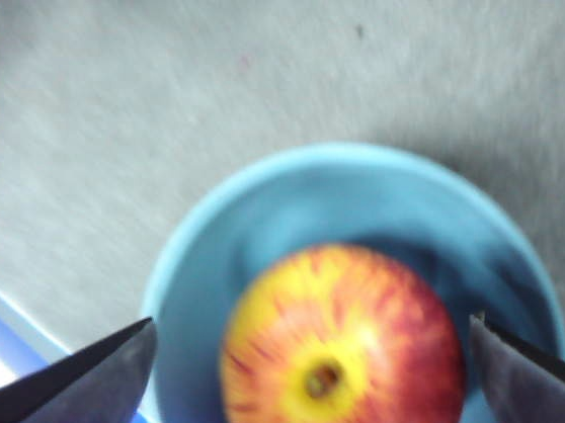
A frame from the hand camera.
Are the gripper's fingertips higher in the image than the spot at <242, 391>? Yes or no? Yes.
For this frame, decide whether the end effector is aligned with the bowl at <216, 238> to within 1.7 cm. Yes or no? no
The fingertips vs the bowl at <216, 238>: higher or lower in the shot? In the shot, the fingertips appear lower than the bowl at <216, 238>.
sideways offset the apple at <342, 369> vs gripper 0.6 cm right or so.
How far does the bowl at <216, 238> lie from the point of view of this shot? 14.6 cm from the camera.
